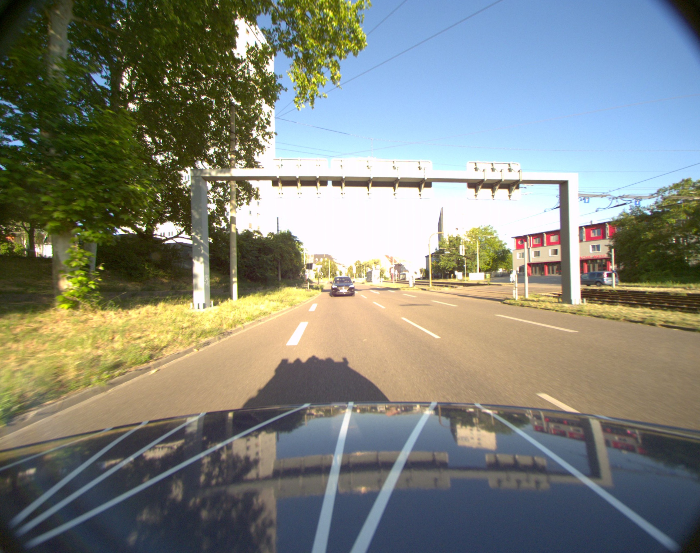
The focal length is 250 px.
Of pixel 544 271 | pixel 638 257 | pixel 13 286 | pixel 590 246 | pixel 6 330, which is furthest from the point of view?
pixel 544 271

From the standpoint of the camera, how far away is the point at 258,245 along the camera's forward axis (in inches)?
1174

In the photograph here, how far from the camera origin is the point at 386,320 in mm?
8806

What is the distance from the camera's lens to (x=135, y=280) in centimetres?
1654

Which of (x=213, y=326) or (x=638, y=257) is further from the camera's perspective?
(x=638, y=257)

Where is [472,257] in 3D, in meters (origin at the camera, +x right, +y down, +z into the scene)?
(38.78, -7.05, 78.68)

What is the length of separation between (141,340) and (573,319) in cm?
1347

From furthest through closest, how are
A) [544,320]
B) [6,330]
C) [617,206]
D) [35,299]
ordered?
[617,206] → [35,299] → [544,320] → [6,330]

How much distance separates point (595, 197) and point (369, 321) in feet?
53.2

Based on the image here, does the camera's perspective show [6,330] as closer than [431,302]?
Yes

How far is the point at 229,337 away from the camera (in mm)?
6922

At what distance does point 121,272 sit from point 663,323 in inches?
1036

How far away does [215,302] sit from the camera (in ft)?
37.2

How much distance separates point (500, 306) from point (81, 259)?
1600 centimetres

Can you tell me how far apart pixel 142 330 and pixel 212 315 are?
277 centimetres

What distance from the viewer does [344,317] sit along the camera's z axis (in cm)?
1005

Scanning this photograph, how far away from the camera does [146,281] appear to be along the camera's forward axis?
17132 mm

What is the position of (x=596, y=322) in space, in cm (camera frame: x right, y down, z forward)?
(821, 145, 823)

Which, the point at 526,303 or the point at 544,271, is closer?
the point at 526,303

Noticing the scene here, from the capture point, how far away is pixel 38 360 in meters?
4.47

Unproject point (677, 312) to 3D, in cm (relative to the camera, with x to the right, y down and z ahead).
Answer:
(1211, 122, 912)

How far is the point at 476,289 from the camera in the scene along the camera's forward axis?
80.4ft

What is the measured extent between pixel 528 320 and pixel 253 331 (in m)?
9.38
